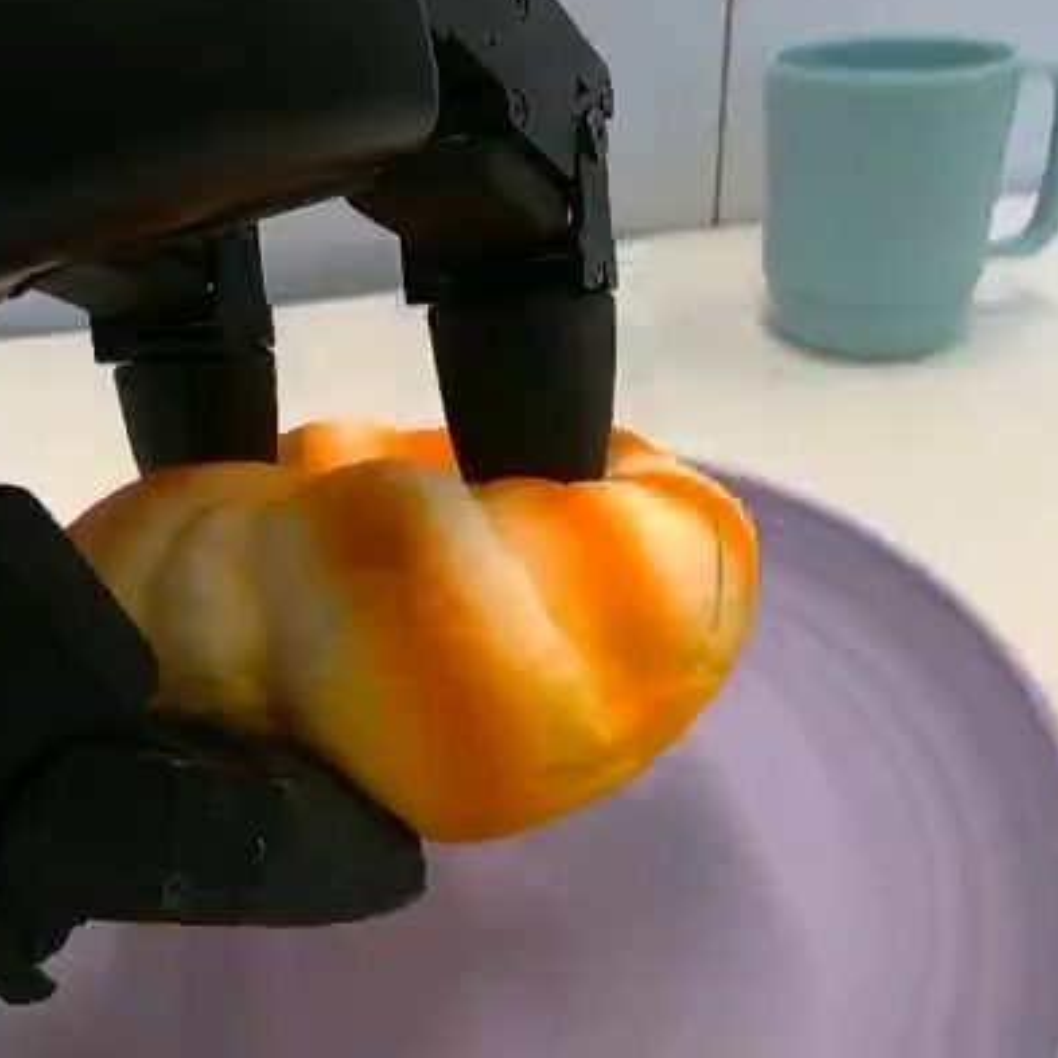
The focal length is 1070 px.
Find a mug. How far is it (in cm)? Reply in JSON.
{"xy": [897, 195], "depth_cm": 32.4}
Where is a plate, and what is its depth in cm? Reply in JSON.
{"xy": [870, 846], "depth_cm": 18.3}
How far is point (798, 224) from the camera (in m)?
0.35
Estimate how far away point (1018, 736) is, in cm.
17.9
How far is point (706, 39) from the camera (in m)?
0.45
